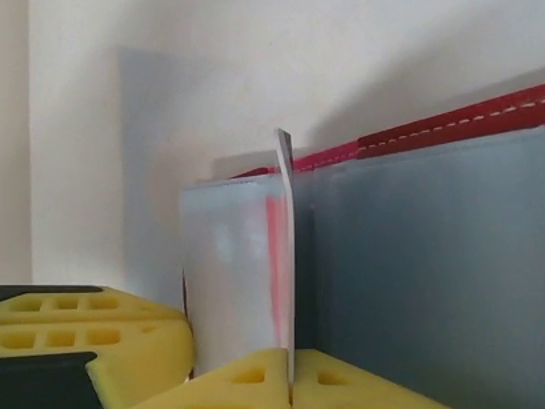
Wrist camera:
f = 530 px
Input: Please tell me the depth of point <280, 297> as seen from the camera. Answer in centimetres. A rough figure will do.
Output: From the lens, point <280, 297> is about 12 centimetres away.
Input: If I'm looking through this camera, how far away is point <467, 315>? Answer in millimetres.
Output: From the lens, point <467, 315> is about 83 millimetres away.
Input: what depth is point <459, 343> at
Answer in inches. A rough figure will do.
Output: From where the picture was taken, point <459, 343> is about 3 inches away.
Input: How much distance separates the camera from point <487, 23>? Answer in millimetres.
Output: The estimated depth of point <487, 23> from the camera is 90 millimetres.
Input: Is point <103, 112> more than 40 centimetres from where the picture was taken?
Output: No.
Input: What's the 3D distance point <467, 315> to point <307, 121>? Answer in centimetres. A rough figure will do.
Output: The distance separating point <467, 315> and point <307, 121> is roughly 7 centimetres.
